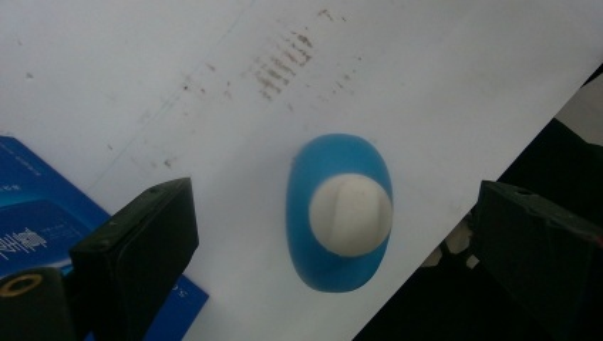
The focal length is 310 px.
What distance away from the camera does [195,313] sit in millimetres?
269

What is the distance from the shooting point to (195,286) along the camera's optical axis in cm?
30.2

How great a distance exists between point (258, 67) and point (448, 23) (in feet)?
0.642

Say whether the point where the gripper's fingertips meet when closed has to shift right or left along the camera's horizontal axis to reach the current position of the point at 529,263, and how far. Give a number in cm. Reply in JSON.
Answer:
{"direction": "right", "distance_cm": 4.5}

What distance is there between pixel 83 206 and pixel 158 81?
13.5 centimetres

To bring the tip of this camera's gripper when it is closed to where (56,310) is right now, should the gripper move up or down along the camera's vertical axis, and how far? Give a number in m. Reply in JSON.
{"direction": "down", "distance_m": 0.016}

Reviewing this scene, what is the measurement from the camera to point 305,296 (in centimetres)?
31.2

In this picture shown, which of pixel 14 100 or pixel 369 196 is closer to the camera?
pixel 369 196

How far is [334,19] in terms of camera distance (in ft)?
0.994

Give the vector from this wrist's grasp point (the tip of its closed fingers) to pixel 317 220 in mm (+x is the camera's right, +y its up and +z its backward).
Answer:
(-3, -12, -5)

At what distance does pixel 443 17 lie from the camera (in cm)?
30.7

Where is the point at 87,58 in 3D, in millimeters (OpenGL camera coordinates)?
(-208, 109, -296)

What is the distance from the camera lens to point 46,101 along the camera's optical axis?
0.974 ft

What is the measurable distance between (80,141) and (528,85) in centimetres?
45.2

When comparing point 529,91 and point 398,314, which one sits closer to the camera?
point 529,91

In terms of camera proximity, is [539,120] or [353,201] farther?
[539,120]

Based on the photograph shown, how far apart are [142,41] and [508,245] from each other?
0.334 m

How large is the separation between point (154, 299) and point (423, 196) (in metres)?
0.287

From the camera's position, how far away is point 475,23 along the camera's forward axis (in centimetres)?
30.8

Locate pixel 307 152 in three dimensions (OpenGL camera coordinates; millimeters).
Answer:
(3, 9, -148)

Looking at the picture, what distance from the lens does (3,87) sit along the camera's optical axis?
0.970ft

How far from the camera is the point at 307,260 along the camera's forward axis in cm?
14.5

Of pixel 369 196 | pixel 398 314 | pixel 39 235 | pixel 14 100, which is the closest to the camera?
pixel 369 196

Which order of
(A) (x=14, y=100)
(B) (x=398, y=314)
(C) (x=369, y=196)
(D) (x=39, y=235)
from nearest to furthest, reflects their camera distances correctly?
(C) (x=369, y=196), (D) (x=39, y=235), (A) (x=14, y=100), (B) (x=398, y=314)

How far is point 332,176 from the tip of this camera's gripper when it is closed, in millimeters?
14

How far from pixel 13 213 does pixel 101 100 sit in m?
0.130

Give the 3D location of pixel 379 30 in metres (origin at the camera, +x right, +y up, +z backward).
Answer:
(0.077, 0.140, -0.305)
